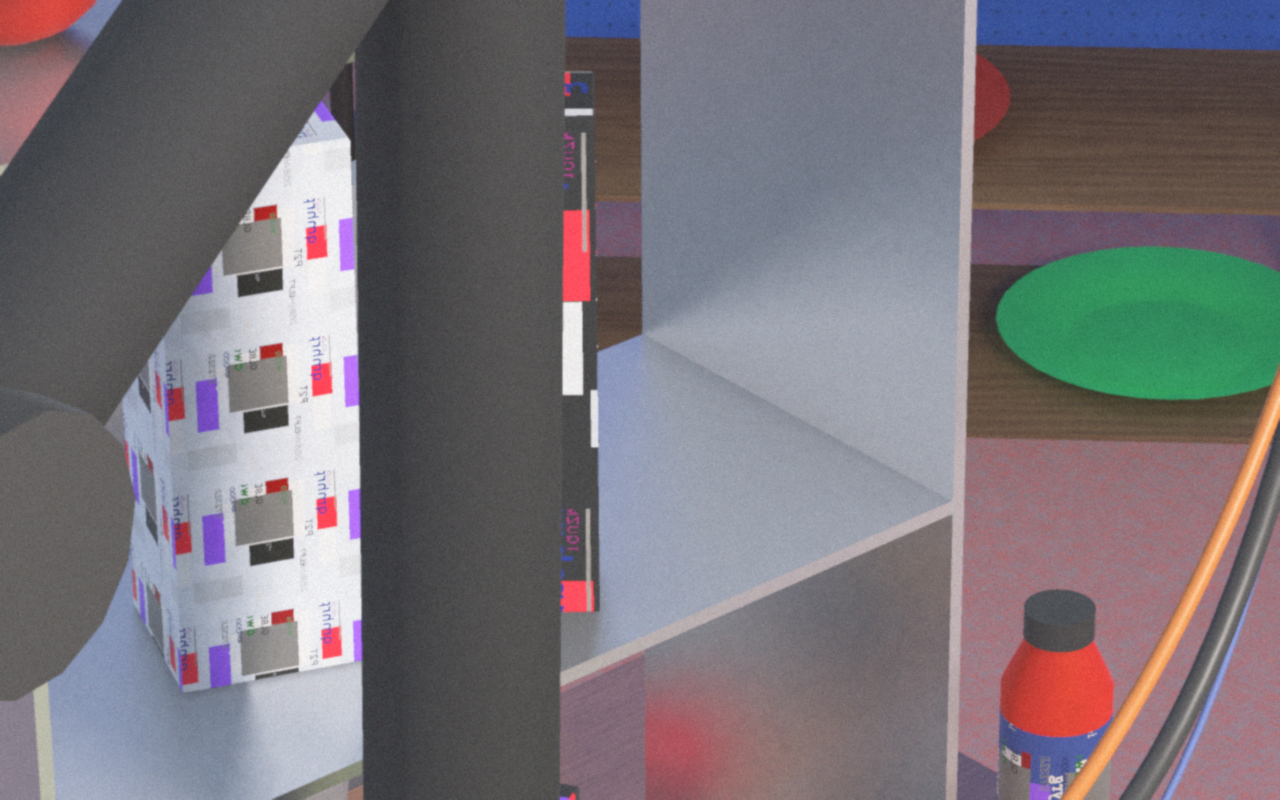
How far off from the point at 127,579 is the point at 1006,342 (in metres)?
2.285

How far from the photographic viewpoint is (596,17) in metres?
4.755

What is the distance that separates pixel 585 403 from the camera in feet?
6.364

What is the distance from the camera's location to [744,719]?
2201 mm

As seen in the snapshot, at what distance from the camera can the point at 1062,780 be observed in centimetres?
229.8

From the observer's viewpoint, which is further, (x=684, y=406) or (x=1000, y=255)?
(x=1000, y=255)

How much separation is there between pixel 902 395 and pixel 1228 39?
2.724 meters

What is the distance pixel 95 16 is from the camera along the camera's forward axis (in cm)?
179.1

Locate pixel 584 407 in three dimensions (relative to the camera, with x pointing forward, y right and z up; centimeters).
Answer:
(194.0, -2.0, -0.3)

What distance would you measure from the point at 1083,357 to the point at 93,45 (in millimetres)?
2725

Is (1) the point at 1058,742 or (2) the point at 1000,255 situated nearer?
(1) the point at 1058,742

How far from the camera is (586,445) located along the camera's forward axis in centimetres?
194.8

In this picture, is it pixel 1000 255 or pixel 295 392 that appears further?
pixel 1000 255

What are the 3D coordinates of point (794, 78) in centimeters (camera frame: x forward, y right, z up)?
(204.5, 5.8, 12.0)

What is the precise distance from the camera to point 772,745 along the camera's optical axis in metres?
2.192

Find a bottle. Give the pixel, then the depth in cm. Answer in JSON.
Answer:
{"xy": [1053, 701], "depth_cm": 228.2}

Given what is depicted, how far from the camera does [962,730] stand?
3.792 m

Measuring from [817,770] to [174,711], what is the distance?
345mm
